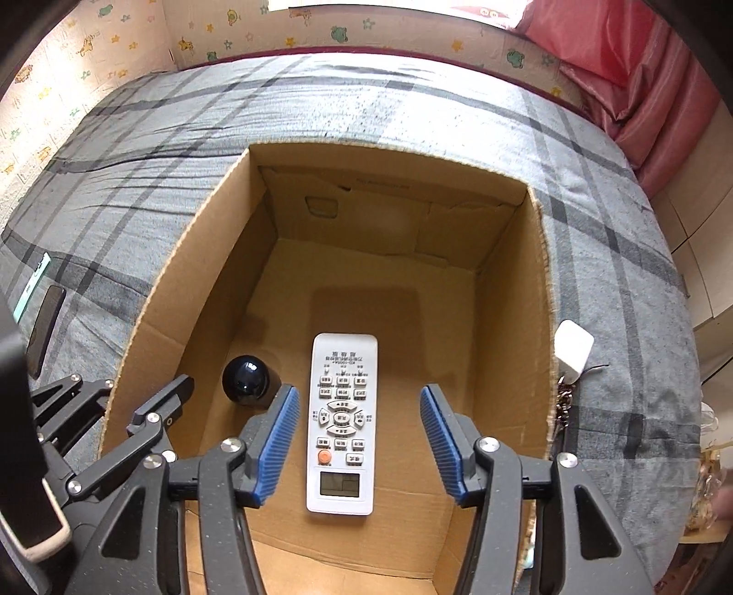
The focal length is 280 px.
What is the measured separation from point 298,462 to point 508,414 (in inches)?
6.02

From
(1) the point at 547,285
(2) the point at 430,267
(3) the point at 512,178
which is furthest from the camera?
(2) the point at 430,267

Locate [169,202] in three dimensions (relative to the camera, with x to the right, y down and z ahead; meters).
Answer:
(-0.282, -0.168, 0.317)

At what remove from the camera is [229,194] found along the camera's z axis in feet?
0.56

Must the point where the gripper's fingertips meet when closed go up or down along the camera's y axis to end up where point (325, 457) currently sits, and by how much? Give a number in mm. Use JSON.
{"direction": "down", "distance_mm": 60}

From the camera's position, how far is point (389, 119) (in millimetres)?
385

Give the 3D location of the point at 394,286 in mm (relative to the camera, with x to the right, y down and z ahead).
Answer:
(30, -27, 253)

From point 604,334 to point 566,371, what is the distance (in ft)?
0.33

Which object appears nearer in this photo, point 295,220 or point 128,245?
point 295,220

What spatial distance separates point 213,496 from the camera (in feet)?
0.18

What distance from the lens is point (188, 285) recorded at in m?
0.15

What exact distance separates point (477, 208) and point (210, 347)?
232mm

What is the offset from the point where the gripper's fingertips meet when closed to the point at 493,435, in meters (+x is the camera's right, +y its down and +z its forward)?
(0.084, 0.040, 0.027)

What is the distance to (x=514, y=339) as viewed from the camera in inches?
6.38

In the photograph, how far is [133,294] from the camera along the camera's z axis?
24.9cm

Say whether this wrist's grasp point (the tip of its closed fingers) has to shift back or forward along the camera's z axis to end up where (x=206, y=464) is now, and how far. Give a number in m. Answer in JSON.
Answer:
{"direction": "back", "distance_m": 0.063}

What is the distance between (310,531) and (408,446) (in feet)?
0.34

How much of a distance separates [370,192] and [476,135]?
33.1cm

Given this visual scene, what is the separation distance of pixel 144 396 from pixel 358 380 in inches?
5.59

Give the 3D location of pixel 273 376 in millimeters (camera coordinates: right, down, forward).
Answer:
(-66, 44, 200)

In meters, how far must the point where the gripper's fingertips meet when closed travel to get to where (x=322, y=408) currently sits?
0.07

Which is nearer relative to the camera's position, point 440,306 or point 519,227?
point 519,227

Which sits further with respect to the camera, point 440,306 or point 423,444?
point 440,306

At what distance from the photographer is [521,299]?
0.530 ft

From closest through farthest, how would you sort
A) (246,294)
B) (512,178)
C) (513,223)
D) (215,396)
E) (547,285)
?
(547,285), (512,178), (513,223), (215,396), (246,294)

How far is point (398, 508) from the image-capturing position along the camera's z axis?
17.7cm

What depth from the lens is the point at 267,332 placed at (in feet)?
0.77
